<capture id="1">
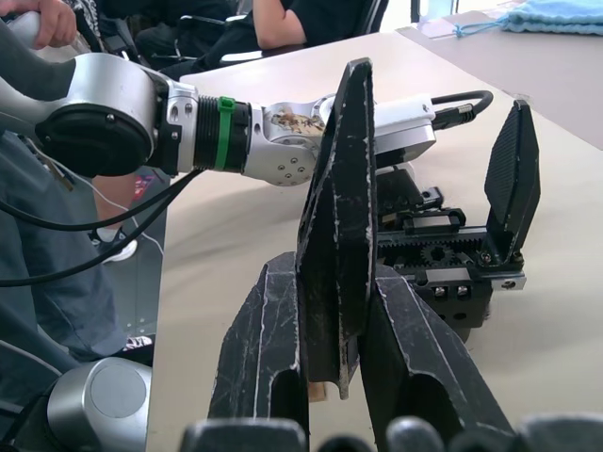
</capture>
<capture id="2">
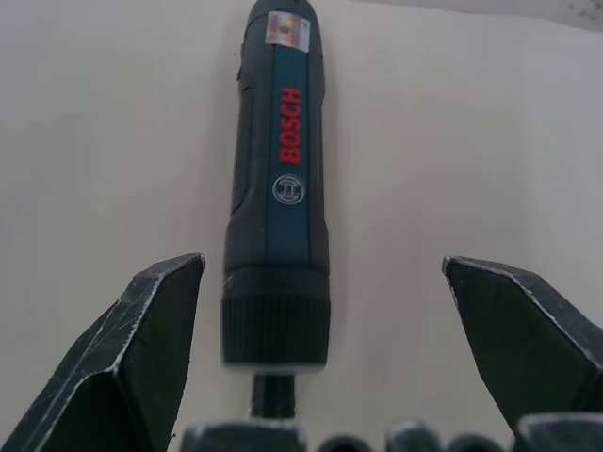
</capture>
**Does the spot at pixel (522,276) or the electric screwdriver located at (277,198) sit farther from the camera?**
I think the electric screwdriver located at (277,198).

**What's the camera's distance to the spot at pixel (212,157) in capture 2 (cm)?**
Depth: 16.9 cm.

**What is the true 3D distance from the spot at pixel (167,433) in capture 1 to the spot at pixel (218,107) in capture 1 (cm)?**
About 21.0 cm, straight-line.

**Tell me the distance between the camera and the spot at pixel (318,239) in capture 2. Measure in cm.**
About 12.7 cm.

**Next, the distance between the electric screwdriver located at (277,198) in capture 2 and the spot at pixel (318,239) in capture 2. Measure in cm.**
Straight line: 2.0 cm.

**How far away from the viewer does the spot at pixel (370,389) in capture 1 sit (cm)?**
About 7.3 cm.

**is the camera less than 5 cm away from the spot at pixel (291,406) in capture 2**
no

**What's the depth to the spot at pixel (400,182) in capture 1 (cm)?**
22.1 cm or so.

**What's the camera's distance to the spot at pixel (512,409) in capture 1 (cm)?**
About 17.9 cm from the camera.

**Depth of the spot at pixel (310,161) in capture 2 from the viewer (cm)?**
It's 13.7 cm away.

